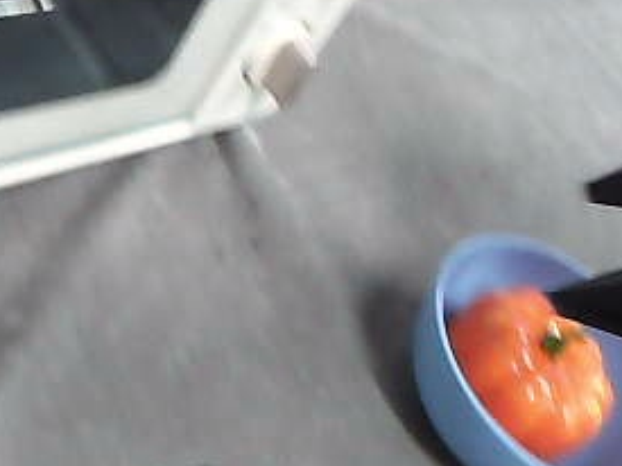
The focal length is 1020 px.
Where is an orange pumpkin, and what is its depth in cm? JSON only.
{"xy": [532, 363], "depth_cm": 46.6}
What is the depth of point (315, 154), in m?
0.575
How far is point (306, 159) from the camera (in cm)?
56.9
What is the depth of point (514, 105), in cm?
69.1
